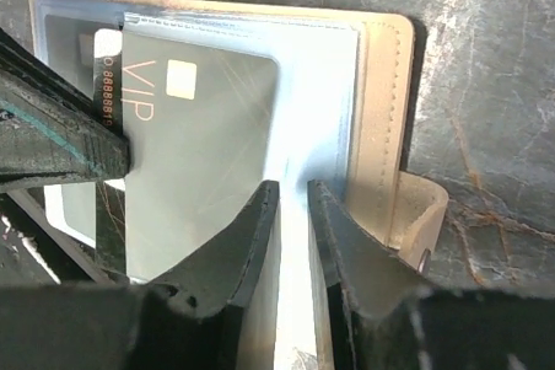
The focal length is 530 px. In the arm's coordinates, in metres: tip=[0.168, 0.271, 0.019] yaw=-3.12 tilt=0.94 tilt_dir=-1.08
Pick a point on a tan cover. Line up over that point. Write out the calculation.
Tan cover: at (394, 200)
Going straight down, the gripper lands at: (315, 184)
Error right in the picture ≈ 0.026 m
Error up in the picture ≈ -0.002 m
Picture right, in the arm's axes = (cos(yaw), sin(yaw)) = (cos(-3.12), sin(-3.12)) = (-1.000, -0.022)
Picture up, in the arm's axes = (-sin(yaw), cos(yaw)) = (0.022, -1.000)
Move = error right * picture right + error up * picture up = 0.026 * (-1.000, -0.022) + (-0.002) * (0.022, -1.000) = (-0.026, 0.001) m
New position = tip + move = (0.168, 0.271) + (-0.026, 0.001) = (0.142, 0.272) m
Length of the move = sqrt((-0.026)^2 + 0.001^2) = 0.026 m
Lined up before the move (within 0.02 m)? 0.026 >= 0.02, so no
